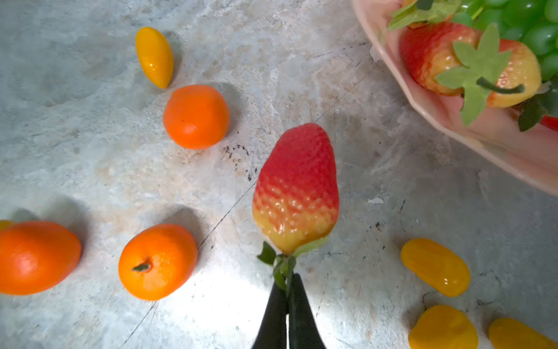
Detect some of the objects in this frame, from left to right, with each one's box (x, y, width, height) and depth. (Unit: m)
yellow oval fruit: [136, 27, 38, 62], 0.142 m
yellow oval fruit: [401, 238, 70, 59], 0.120 m
yellow oval fruit: [408, 305, 70, 44], 0.118 m

